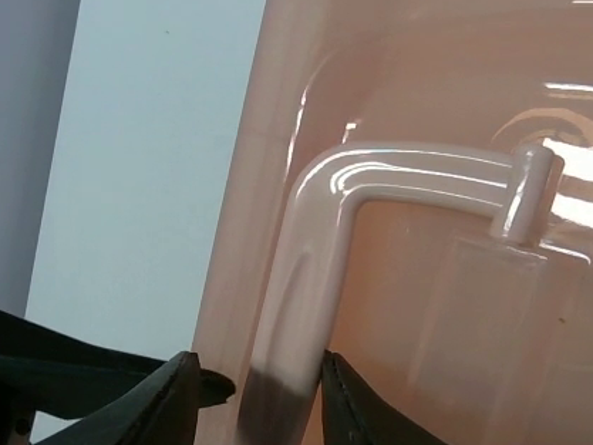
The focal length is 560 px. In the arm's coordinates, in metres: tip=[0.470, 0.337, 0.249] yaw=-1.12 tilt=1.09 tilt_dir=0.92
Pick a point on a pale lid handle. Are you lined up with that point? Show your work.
Pale lid handle: pixel (297, 296)
Where the gripper would land if it went straight down: (275, 363)
Error right in the image: about 0.007 m
Error up in the image: about 0.019 m
Image right, in the arm's axes = (cos(yaw), sin(yaw)) = (cos(-1.12), sin(-1.12)) = (0.436, -0.900)
Image up, in the arm's axes = (-sin(yaw), cos(yaw)) = (0.900, 0.436)
Move = error right * image right + error up * image up = 0.007 * (0.436, -0.900) + 0.019 * (0.900, 0.436) = (0.020, 0.002) m
Goal = tip + move = (0.470, 0.337) + (0.020, 0.002) = (0.490, 0.339) m
Length of the move = sqrt(0.020^2 + 0.002^2) = 0.02010 m
Lined up (within 0.02 m)? 0.02010 >= 0.02, so no
